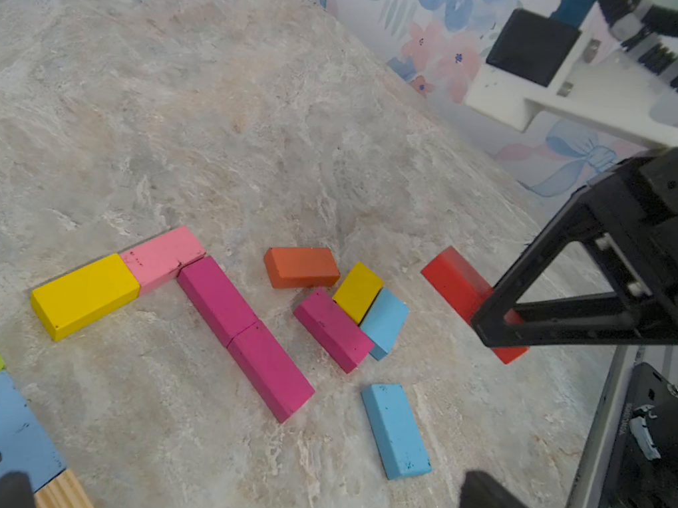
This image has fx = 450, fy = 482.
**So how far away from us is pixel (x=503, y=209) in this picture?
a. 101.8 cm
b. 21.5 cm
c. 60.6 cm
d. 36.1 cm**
c

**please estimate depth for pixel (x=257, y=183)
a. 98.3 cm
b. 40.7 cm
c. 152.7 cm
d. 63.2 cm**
b

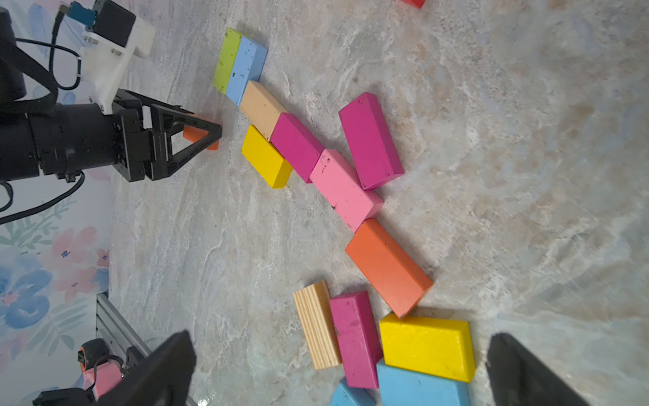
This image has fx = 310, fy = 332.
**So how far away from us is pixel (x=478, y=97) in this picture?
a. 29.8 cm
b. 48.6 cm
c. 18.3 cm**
c

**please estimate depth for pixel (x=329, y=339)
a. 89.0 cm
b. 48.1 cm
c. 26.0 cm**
c

